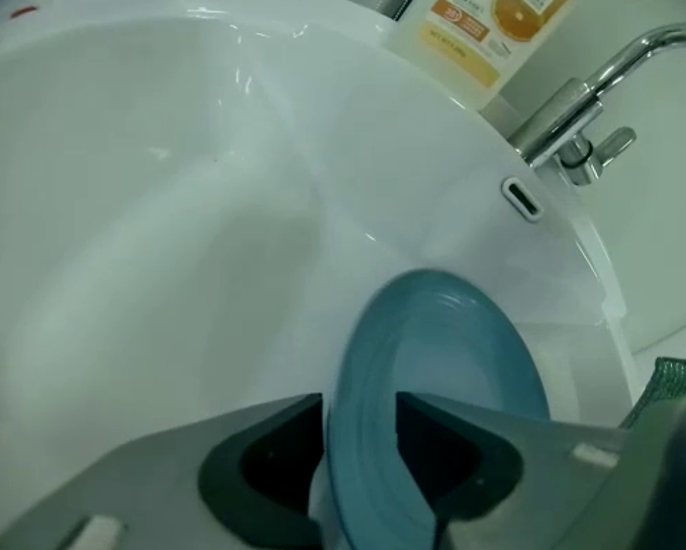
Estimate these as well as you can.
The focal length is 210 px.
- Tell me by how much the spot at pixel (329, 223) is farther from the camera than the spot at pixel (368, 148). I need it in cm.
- 2.7 cm.
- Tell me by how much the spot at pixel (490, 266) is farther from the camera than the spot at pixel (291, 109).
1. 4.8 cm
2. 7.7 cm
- 1
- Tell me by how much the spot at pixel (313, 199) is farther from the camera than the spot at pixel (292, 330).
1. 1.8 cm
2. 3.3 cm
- 2
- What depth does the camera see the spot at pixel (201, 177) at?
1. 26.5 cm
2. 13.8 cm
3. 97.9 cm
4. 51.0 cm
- 2
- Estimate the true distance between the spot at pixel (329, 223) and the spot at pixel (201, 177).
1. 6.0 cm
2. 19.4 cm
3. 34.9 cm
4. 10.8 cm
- 4
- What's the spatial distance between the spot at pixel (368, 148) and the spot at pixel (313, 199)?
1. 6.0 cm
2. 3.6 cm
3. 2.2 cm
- 1
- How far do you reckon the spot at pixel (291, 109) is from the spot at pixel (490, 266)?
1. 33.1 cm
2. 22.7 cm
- 2
